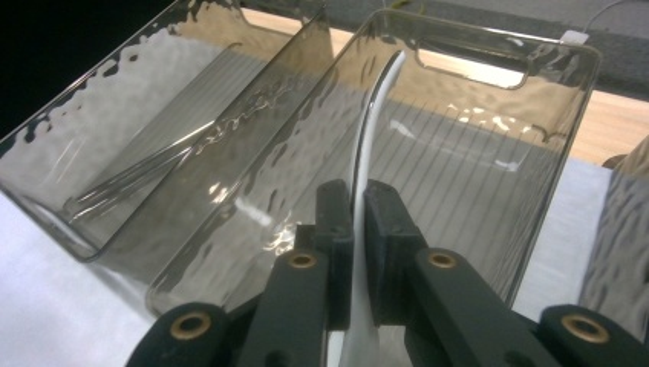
**Question:** Looking at this photo, what's the depth of the surface at (163, 22)? Answer in a sentence.
**Answer:** That's 0.316 meters.

**Question:** Looking at this photo, what's the depth of the surface at (115, 292)? Answer in a sentence.
**Answer:** That's 0.257 meters.

**Question:** Looking at this photo, what's the depth of the surface at (29, 227)? Answer in a sentence.
**Answer:** That's 0.304 meters.

**Question:** Looking at this photo, what's the depth of the surface at (114, 338)? Answer in a sentence.
**Answer:** That's 0.239 meters.

**Question:** Looking at this photo, what's the depth of the surface at (332, 165)? Answer in a sentence.
**Answer:** That's 0.280 meters.

**Question:** Looking at this photo, what's the depth of the surface at (216, 127)? Answer in a sentence.
**Answer:** That's 0.225 meters.

**Question:** Estimate the true distance between the surface at (114, 338) and the surface at (29, 227). Tell me briefly.
**Answer:** Estimated: 0.154 meters.

